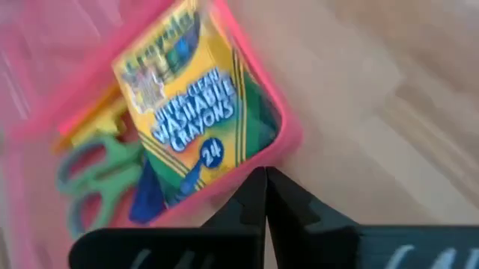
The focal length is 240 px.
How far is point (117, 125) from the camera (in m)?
0.185
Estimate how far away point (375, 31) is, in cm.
12.2
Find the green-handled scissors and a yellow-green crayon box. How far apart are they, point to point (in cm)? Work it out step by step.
Green-handled scissors: pixel (110, 176), depth: about 18.3 cm
Yellow-green crayon box: pixel (202, 112), depth: about 13.4 cm
Difference across the image: about 9.0 cm
Depth difference = 18.3 - 13.4 = 4.9 cm
Straight-line distance = sqrt(difference across the image^2 + depth difference^2) = sqrt(9.0^2 + 4.9^2) = 10.2 cm
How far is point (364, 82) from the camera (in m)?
0.122
